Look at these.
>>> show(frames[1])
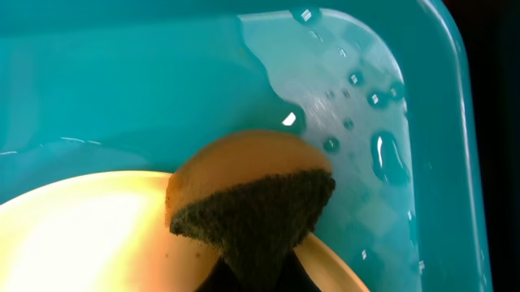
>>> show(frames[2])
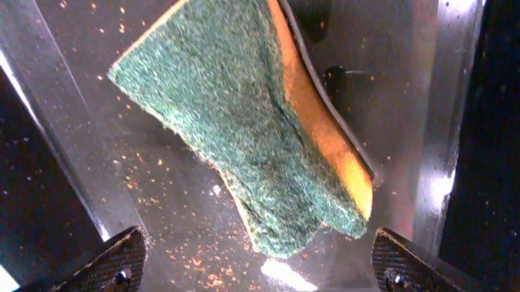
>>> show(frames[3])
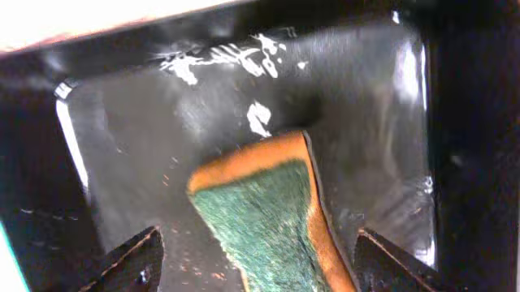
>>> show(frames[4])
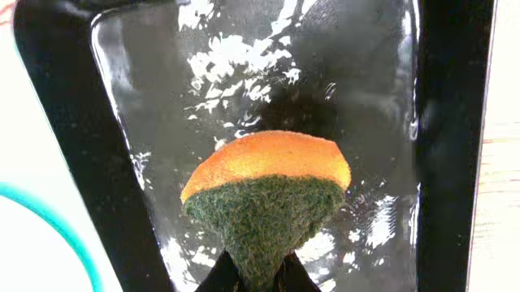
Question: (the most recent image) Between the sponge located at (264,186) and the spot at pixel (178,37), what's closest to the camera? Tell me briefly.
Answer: Going with the sponge located at (264,186).

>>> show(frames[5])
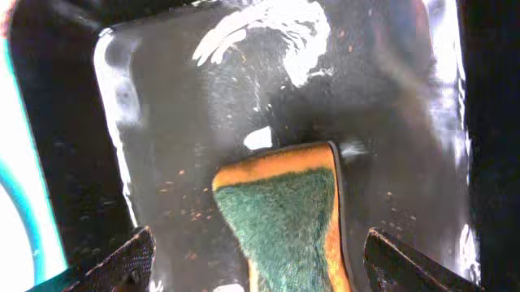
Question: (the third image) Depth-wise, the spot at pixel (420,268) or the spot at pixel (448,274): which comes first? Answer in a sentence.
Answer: It's the spot at pixel (420,268).

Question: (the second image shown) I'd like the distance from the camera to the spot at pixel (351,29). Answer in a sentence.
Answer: That's 8.8 centimeters.

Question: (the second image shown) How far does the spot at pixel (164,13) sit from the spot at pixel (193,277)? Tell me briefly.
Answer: Straight line: 14.0 centimeters.

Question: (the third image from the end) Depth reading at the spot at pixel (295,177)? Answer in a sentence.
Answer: It's roughly 11.9 centimeters from the lens.

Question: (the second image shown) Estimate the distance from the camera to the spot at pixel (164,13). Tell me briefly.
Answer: Somewhere near 8.9 centimeters.

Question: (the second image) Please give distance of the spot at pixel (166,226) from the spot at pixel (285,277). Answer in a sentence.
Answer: That's roughly 7.2 centimeters.

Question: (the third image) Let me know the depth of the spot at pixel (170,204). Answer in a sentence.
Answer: I'd estimate 13.7 centimeters.

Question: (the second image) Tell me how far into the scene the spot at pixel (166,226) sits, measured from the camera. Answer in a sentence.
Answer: The depth is 13.8 centimeters.

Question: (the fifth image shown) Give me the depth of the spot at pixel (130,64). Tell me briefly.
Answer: Roughly 13.2 centimeters from the viewpoint.

